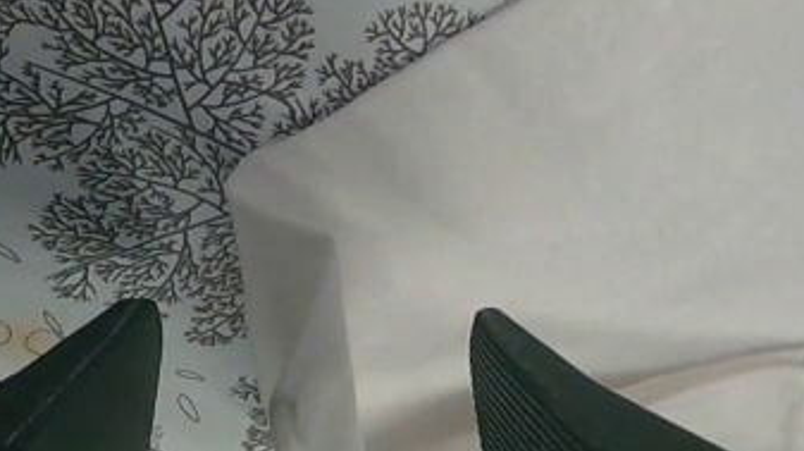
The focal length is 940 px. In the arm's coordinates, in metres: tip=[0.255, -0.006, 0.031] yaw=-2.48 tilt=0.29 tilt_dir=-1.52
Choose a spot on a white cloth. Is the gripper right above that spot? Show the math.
White cloth: at (793, 125)
Where the gripper would land: (304, 316)
Gap right in the picture ≈ 0.088 m
Gap up in the picture ≈ 0.019 m
Picture right, in the arm's axes = (cos(yaw), sin(yaw)) = (cos(-2.48), sin(-2.48)) = (-0.789, -0.614)
Picture up, in the arm's axes = (-sin(yaw), cos(yaw)) = (0.614, -0.789)
Move = gap right · picture right + gap up · picture up = 0.088 · (-0.789, -0.614) + 0.019 · (0.614, -0.789) = (-0.058, -0.069) m
Target = tip + move = (0.255, -0.006) + (-0.058, -0.069) = (0.197, -0.075) m
Length of the move = √((-0.058)² + (-0.069)²) = 0.090 m
Lined up (within 0.02 m)? 0.090 ≥ 0.02, so no
